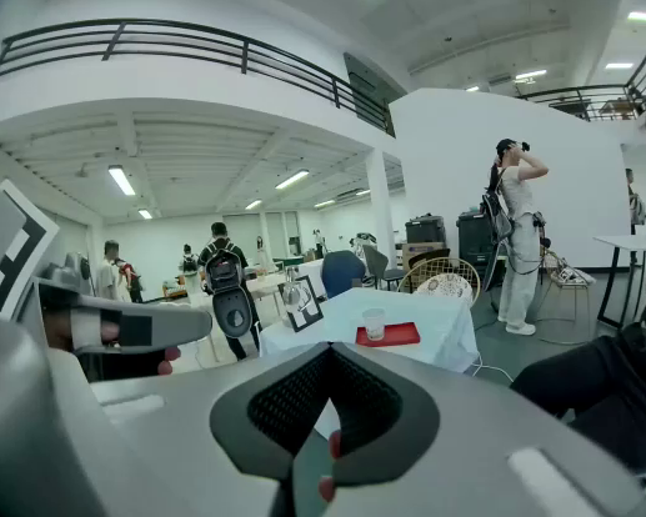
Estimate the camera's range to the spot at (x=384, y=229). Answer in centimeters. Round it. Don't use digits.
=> Two hundred ninety-one centimetres
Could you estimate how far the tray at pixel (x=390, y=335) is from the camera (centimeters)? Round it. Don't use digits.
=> Fifty-six centimetres
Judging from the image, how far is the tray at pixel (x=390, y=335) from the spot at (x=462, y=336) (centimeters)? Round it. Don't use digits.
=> Thirty-four centimetres
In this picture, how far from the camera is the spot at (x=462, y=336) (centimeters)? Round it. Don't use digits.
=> Sixty-one centimetres
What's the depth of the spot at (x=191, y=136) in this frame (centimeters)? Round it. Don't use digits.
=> One hundred ninety-six centimetres
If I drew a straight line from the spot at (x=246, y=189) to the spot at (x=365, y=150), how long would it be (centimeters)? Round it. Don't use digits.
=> Three hundred eight centimetres
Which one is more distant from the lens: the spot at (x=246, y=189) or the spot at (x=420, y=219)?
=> The spot at (x=246, y=189)
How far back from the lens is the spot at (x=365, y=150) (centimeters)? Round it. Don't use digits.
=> Two hundred eighty-four centimetres
